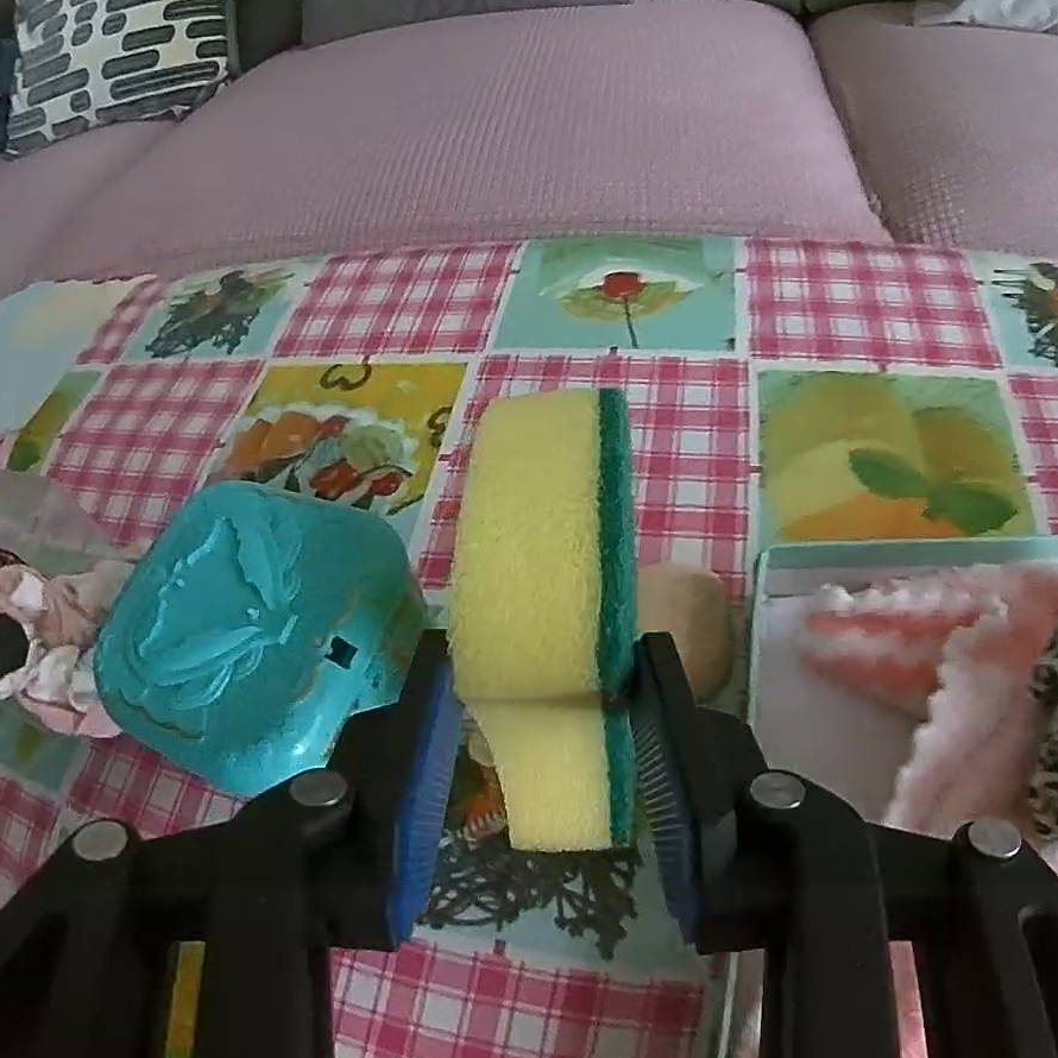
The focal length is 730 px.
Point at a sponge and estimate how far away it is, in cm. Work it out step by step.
Location: (547, 541)
Opposite edges: (449, 619), (635, 619)
Size in the image = 635 - 449 = 186 px
Actual size ~ 2.9 cm
Depth = focal length * actual size / size in the image = 730 * 2.9 / 186 = 11.4 cm
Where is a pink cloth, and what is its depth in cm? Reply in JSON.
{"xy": [989, 138], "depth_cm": 42.4}
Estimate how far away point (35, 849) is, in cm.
21.2
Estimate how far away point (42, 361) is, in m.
0.424
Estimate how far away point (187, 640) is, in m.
0.165
